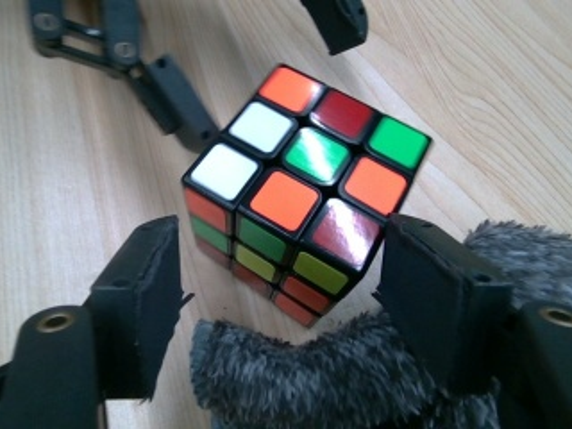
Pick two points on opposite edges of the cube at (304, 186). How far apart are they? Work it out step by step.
Physical size ~ 4.5 cm
Edges: (226, 129), (380, 242)
Apparent size = sqrt((380 - 226)**2 + (242 - 129)**2) = 191 px
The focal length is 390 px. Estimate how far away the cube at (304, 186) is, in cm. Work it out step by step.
Distance from the camera = focal length * physical size / apparent size = 390 * 4.5 / 191 = 9.2 cm
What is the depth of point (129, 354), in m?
0.067
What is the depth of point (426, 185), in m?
0.179
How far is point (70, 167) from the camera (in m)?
0.173
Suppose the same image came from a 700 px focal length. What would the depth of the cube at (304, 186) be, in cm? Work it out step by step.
Distance from the camera = focal length * physical size / apparent size = 700 * 4.5 / 191 = 16.5 cm
